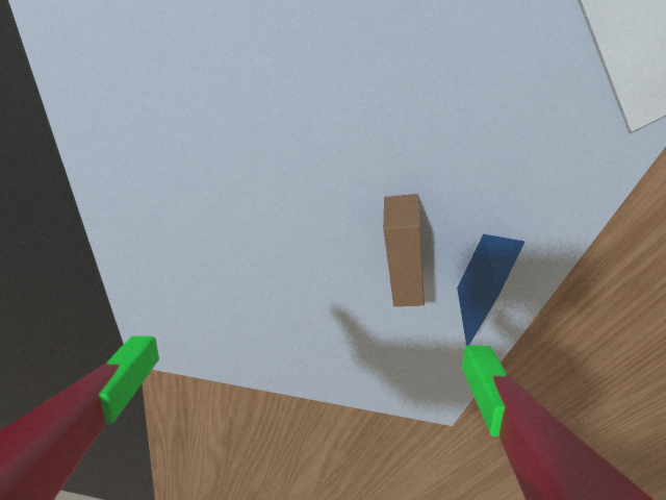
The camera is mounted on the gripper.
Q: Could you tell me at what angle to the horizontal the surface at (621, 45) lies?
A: 0 degrees
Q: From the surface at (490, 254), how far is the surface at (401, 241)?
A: 5.4 cm
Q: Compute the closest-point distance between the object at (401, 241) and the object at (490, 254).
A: 2.6 cm
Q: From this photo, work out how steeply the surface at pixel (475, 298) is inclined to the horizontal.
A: 90 degrees
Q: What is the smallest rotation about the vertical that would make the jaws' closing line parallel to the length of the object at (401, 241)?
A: 79 degrees
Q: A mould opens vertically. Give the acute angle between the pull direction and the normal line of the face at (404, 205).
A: 90 degrees
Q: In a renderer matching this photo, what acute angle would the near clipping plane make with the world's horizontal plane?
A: 41 degrees
